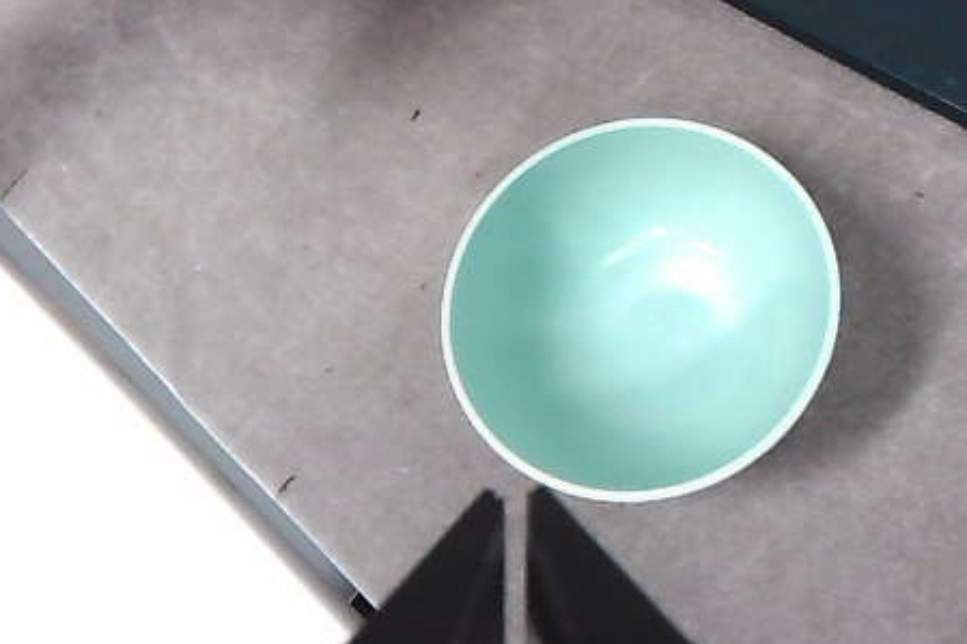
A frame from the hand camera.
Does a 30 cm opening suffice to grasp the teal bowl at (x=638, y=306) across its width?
Yes.

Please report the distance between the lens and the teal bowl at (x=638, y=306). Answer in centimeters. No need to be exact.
About 34 cm.

